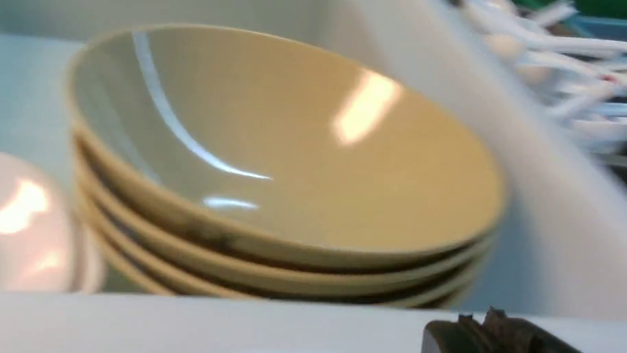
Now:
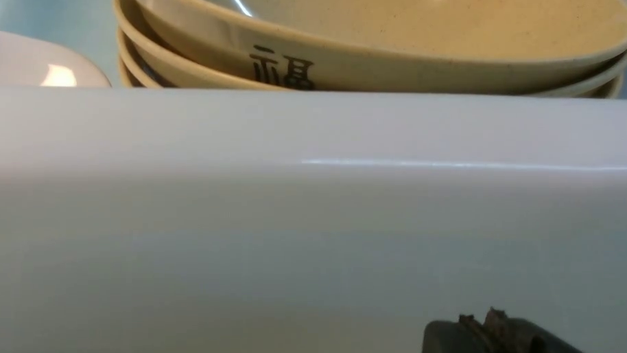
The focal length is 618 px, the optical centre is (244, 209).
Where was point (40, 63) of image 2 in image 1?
[7, 181]
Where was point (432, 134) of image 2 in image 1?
[313, 342]
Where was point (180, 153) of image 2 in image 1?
out of view
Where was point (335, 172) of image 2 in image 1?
out of view
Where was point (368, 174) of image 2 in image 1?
out of view
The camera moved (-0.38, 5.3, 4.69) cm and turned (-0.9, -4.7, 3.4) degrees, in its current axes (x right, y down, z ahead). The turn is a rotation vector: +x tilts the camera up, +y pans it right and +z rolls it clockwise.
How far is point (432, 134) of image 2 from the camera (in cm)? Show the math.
Match in image 1: (313, 342)
Lens distortion: small
With the camera's turn undone = (313, 342) rotated by (0.9, 4.7, -3.4) degrees = (372, 328)
Shift in y = 328 − 134 = 194 px
Pixels from centre = 328 − 209 = 119 px
Depth = (focal length × move down − pixels from centre × move ahead) / shift = (618 × 5.3 − 119 × 4.69) / 194 = (3275.4 − 558.11) / 194 = 2717.29 / 194 = 14.0 cm
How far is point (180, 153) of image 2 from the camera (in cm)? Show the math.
Match in image 1: out of view, so can't triangulate
Depth ≈ 13.2 cm
